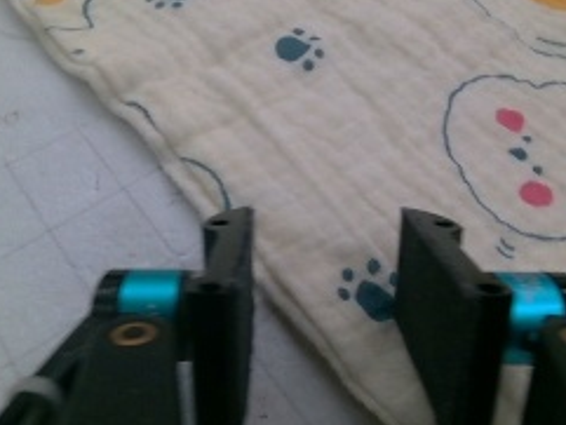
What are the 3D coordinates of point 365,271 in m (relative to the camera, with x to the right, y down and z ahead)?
(0.019, 0.014, 0.117)

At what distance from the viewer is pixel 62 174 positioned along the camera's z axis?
128mm

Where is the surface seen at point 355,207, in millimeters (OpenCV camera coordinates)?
(18, -1, 127)

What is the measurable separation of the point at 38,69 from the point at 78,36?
0.017m

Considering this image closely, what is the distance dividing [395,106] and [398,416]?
85 millimetres

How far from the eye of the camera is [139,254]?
0.384 ft

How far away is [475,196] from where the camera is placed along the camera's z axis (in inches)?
5.12

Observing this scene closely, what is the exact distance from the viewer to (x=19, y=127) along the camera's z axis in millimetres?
136

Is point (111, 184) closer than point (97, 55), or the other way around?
point (111, 184)

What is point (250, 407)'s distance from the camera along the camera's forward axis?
10.0cm

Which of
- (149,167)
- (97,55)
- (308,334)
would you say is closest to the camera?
(308,334)

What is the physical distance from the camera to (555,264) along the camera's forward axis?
0.121 m

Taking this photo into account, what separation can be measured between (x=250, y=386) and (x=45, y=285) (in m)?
0.051

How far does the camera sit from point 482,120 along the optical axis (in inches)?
5.69

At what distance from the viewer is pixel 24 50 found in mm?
152

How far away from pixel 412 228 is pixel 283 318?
0.122ft

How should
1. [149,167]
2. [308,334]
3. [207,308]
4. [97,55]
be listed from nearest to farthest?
[207,308] < [308,334] < [149,167] < [97,55]

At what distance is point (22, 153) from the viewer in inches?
5.17

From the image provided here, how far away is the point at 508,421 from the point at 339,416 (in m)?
0.031

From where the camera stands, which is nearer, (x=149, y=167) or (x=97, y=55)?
(x=149, y=167)

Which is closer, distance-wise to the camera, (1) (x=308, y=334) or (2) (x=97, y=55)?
(1) (x=308, y=334)

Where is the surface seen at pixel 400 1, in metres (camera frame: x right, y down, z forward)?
(0.039, -0.070, 0.172)

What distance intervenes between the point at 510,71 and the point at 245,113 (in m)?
0.082
